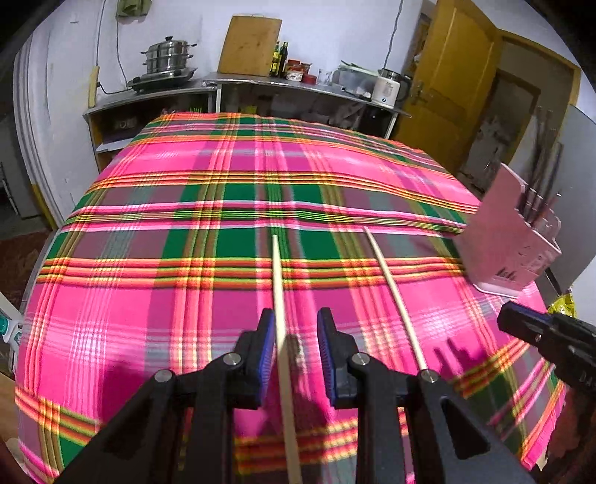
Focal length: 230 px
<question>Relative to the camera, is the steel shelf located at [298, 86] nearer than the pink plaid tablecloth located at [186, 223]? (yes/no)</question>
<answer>No</answer>
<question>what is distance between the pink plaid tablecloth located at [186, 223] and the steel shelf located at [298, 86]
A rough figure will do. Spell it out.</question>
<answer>Forty-three inches</answer>
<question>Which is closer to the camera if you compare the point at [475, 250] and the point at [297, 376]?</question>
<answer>The point at [297, 376]</answer>
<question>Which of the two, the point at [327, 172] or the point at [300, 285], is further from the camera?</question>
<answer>The point at [327, 172]</answer>
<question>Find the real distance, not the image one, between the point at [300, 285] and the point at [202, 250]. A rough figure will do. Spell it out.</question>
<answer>Three inches</answer>
